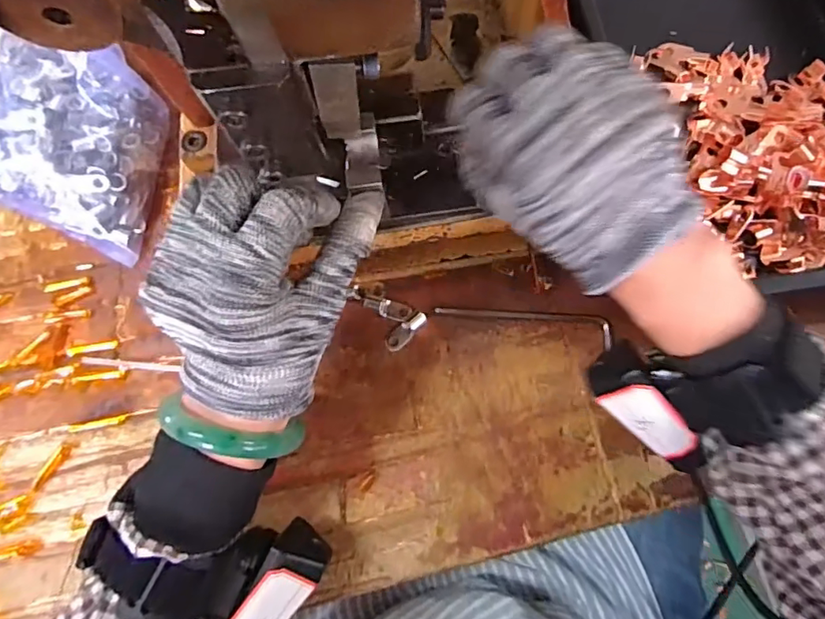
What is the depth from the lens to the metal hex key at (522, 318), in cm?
36.1
